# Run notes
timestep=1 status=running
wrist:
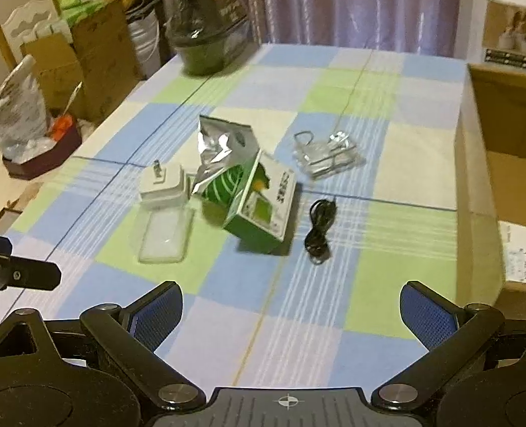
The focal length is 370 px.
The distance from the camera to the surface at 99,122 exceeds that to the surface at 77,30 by 232 millimeters.
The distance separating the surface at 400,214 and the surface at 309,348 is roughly 192 millimeters.
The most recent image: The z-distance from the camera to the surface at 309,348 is 317 millimeters.
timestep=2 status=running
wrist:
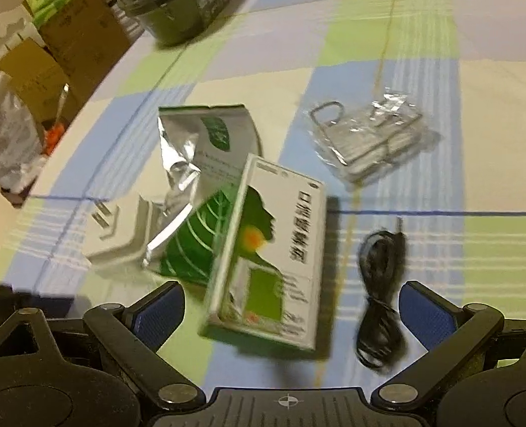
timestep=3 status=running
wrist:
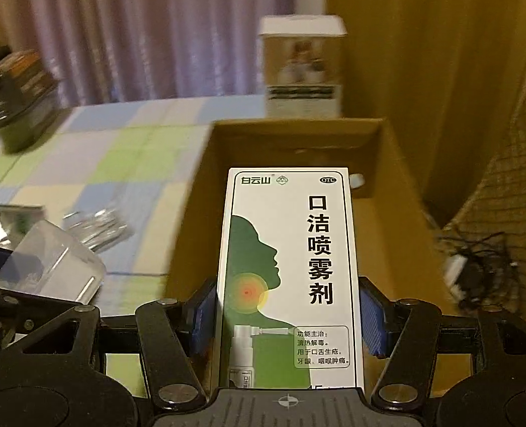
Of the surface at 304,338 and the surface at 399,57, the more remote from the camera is the surface at 399,57.
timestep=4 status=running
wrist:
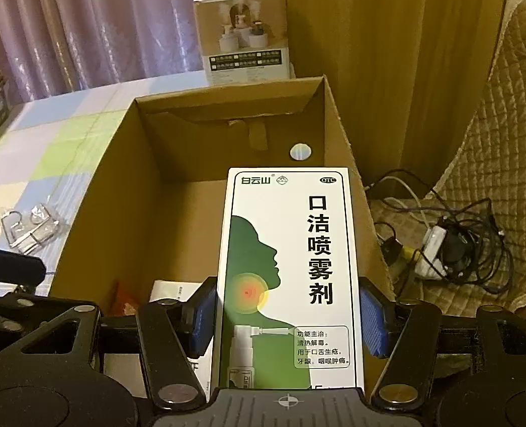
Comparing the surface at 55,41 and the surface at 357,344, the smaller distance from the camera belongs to the surface at 357,344.
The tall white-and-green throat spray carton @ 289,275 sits 133 millimeters from the camera.
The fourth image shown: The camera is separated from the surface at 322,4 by 619 millimeters.
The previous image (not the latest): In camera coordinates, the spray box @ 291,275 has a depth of 132 millimeters.
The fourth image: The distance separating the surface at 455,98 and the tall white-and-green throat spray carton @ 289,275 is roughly 841 millimeters.
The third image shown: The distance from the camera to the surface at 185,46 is 1543 millimeters.
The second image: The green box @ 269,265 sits 203 millimeters from the camera.
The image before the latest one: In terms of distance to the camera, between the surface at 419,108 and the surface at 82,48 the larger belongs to the surface at 82,48.
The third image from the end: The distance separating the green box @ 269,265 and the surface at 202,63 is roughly 347 millimeters.
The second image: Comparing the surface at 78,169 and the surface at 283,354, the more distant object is the surface at 78,169.
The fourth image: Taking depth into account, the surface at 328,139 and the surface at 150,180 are 210 millimeters apart.
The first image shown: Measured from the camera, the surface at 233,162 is 445 millimeters away.
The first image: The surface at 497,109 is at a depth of 416 millimeters.
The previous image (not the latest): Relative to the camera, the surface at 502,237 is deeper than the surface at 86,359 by 664 millimeters.
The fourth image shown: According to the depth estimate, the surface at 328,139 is 401 millimeters from the camera.
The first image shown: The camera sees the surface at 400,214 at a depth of 414 millimeters.
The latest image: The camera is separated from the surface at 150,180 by 428 millimeters.
